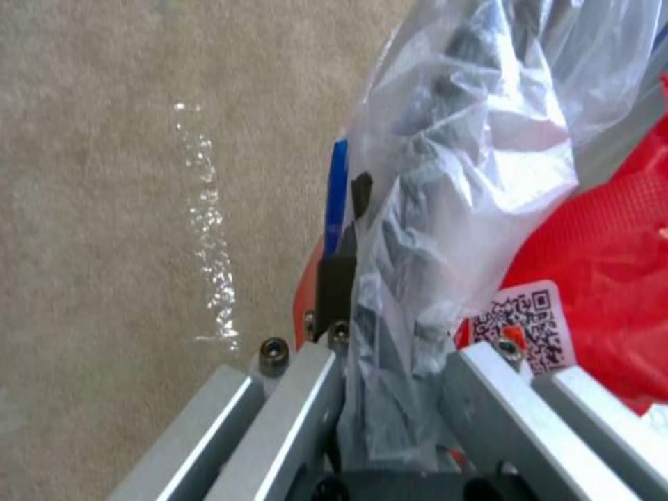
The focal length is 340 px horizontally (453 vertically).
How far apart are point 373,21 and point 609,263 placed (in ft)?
2.28

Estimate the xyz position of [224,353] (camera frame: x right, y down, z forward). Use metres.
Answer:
(-0.130, 0.093, 0.405)

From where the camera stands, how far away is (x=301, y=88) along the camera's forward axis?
1.886 ft

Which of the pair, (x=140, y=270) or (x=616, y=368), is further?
(x=140, y=270)

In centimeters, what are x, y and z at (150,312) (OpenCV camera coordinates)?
(-20.8, 5.3, 38.5)

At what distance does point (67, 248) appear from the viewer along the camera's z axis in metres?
0.37

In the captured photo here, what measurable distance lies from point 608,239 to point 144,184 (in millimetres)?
454

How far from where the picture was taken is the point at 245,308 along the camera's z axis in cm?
43.1

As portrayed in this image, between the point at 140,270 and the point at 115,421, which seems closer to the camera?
the point at 115,421

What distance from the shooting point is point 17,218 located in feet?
1.18

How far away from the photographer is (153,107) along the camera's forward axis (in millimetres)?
455

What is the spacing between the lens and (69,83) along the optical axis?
41.8 cm

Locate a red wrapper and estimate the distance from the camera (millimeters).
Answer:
(605, 279), 126 millimeters

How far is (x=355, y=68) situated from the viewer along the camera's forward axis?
650 millimetres

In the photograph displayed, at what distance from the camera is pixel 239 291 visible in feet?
1.42

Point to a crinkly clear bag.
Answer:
(459,159)

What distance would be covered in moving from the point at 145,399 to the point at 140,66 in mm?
332

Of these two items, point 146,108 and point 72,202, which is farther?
point 146,108

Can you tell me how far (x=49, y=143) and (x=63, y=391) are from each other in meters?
0.21
